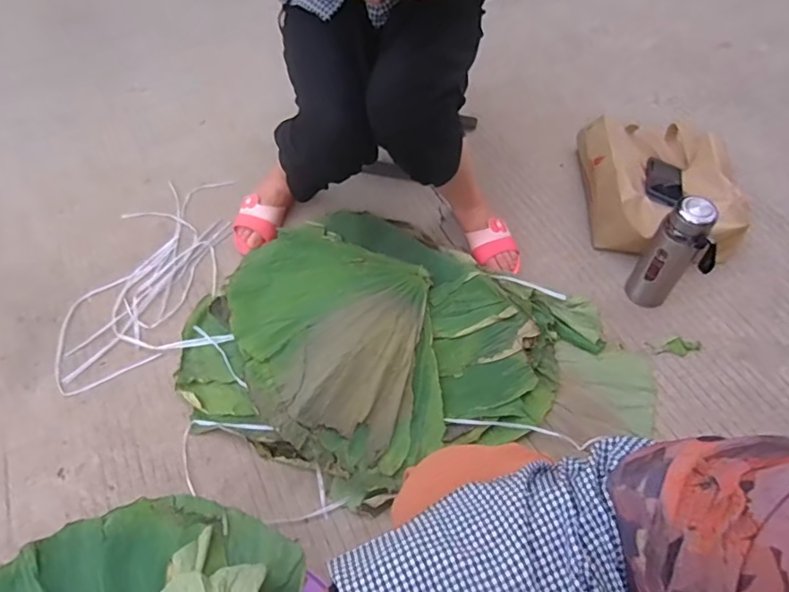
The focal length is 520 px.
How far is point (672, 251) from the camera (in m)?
0.945
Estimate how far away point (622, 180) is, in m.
1.129
